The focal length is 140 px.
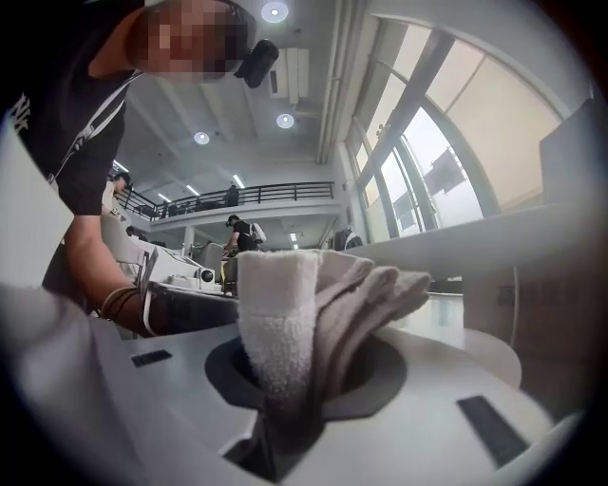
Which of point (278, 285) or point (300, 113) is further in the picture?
point (300, 113)

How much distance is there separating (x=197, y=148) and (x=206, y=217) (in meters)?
3.077

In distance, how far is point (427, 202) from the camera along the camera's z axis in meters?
1.473

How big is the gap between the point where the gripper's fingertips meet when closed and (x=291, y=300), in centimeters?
4.9

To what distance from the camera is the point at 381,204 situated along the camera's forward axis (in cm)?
268.8

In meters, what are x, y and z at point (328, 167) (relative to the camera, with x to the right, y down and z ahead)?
(0.876, -3.065, 5.332)

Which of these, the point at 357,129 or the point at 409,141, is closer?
the point at 409,141

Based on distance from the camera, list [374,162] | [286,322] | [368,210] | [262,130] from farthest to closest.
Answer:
[262,130] → [368,210] → [374,162] → [286,322]

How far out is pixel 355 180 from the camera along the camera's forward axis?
365.2 centimetres

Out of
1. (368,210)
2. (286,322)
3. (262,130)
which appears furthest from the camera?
(262,130)

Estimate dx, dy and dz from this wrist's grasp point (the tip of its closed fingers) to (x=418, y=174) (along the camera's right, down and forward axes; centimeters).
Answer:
(154.4, -100.7, 145.0)

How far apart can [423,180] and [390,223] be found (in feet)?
3.020

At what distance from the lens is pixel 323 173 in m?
5.248

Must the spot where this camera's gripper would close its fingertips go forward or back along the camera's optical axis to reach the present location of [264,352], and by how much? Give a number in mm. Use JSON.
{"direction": "back", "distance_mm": 44}

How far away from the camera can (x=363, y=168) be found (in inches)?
123.75

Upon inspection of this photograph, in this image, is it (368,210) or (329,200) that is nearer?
(368,210)

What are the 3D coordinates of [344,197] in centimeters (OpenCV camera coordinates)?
(111.8, -134.7, 403.7)

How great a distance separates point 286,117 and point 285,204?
2.790 meters

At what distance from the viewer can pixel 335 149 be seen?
4325mm

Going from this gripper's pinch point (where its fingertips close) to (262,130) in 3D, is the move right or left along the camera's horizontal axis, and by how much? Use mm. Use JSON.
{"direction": "left", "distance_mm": 1575}

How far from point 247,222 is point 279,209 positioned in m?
1.261

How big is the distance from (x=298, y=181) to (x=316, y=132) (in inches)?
76.50

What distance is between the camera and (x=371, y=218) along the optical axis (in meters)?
3.144

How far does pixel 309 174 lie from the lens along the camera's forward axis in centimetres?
522.9

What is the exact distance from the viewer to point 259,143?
4735mm

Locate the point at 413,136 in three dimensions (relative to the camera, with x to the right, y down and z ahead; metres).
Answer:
(1.544, -1.549, 1.480)

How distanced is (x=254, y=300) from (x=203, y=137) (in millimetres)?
6062
